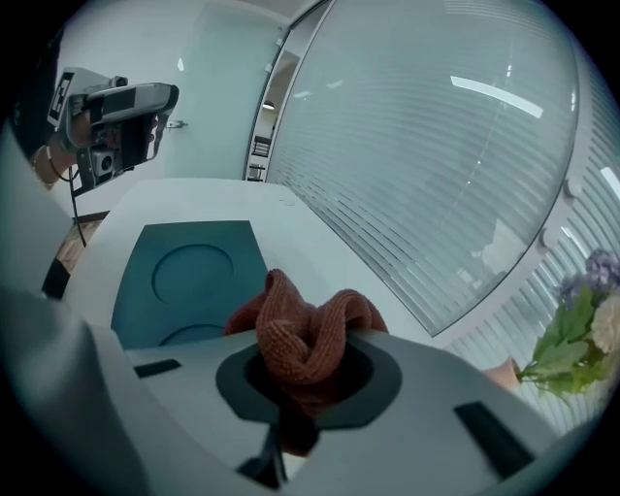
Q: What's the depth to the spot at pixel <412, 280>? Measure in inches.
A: 10.9 in.
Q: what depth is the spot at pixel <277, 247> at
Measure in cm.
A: 29.5 cm.
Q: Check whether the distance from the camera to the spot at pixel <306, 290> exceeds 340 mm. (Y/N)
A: N.
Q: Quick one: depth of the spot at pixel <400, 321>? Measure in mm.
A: 236 mm.
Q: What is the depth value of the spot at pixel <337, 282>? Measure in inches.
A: 10.6 in.
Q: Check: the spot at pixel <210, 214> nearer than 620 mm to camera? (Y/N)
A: Y.
